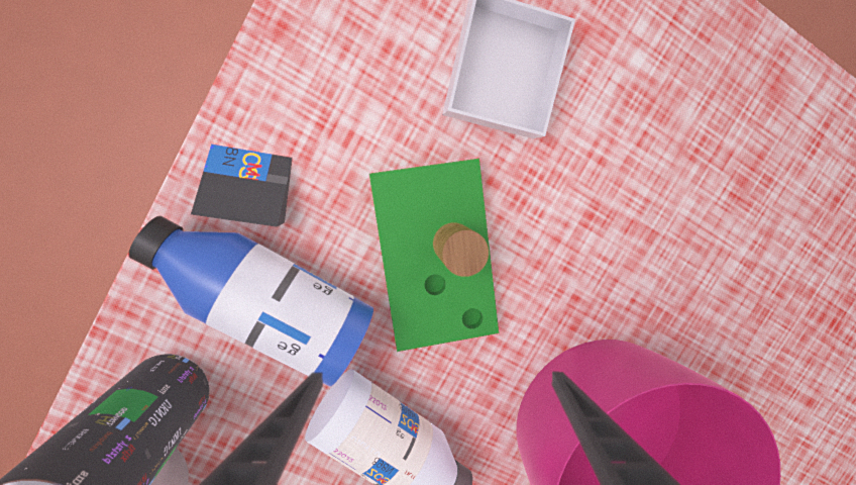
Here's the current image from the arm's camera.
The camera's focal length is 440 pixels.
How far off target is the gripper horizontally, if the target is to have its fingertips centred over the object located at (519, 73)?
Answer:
roughly 15 cm
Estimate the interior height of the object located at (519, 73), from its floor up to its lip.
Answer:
roughly 2 cm
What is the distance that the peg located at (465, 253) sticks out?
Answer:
roughly 4 cm
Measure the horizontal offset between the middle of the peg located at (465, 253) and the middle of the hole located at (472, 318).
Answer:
roughly 6 cm
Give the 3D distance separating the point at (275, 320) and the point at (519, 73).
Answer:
roughly 23 cm
